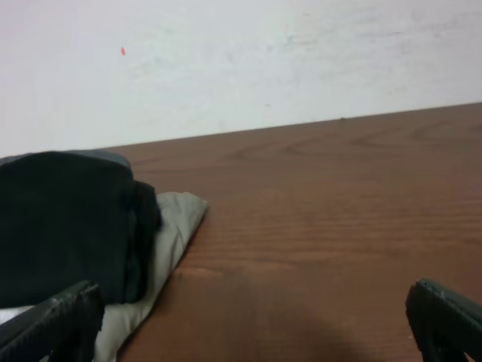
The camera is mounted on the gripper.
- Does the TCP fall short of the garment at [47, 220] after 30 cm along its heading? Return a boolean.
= false
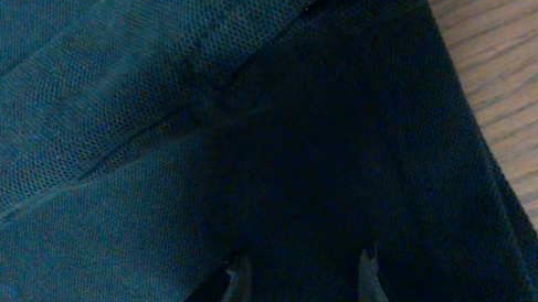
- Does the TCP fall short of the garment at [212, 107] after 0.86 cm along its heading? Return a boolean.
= true
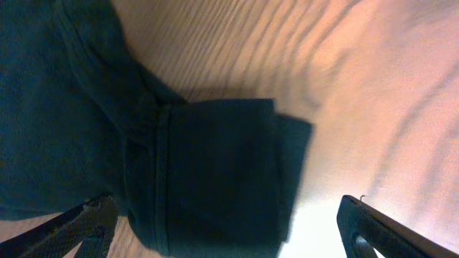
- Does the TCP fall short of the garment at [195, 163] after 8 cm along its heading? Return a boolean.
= false
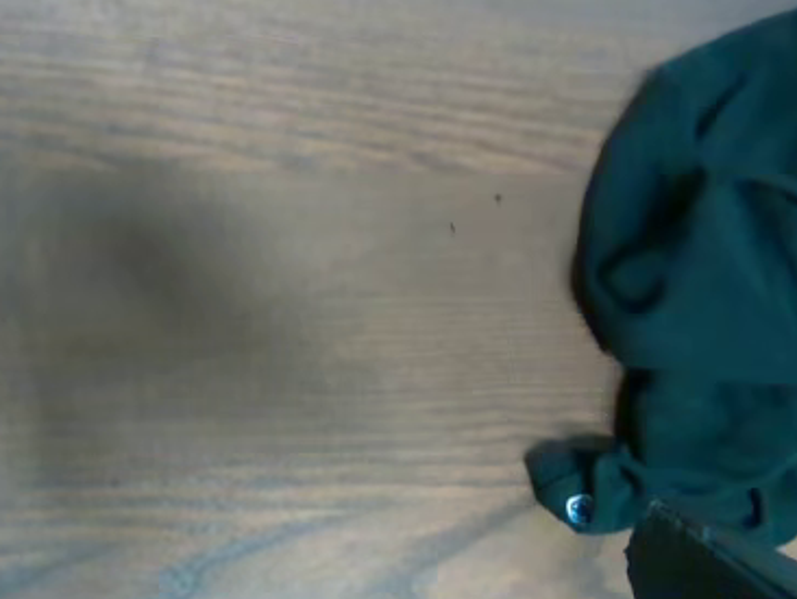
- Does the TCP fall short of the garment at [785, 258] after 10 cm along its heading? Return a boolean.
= true
